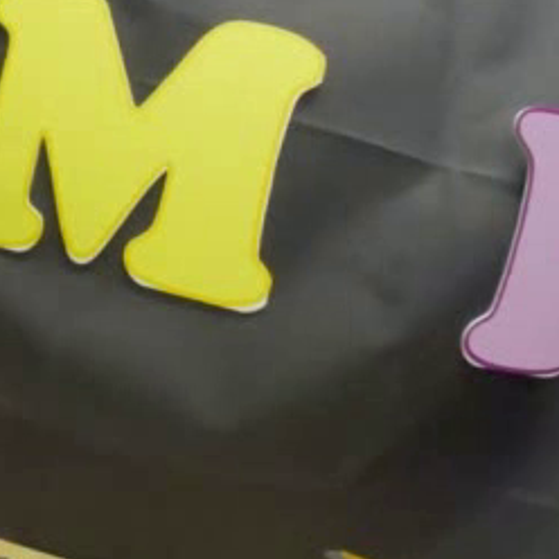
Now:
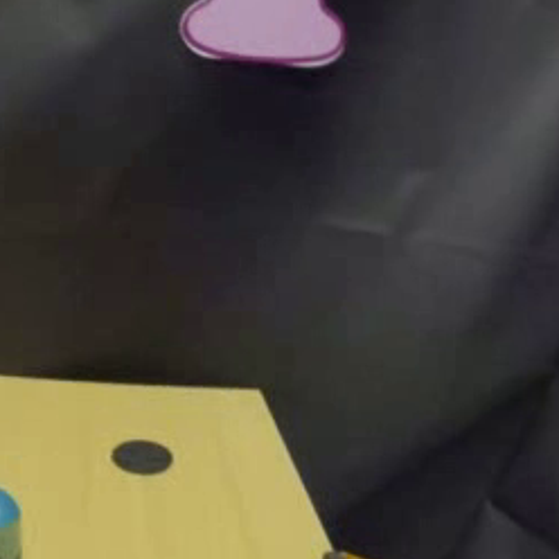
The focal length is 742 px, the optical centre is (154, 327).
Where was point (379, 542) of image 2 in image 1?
out of view
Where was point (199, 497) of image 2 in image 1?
out of view
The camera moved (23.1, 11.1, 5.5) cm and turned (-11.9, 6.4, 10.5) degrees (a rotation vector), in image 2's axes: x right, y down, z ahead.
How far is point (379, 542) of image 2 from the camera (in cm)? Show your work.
In image 1: out of view, so can't triangulate
Depth ≈ 95.1 cm
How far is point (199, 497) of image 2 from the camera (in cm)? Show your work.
In image 1: out of view, so can't triangulate
Depth ≈ 63.8 cm
